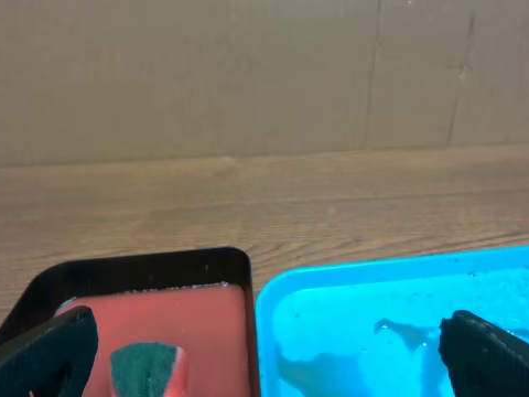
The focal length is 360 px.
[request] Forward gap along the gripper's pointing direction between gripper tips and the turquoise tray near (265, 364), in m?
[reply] 0.115
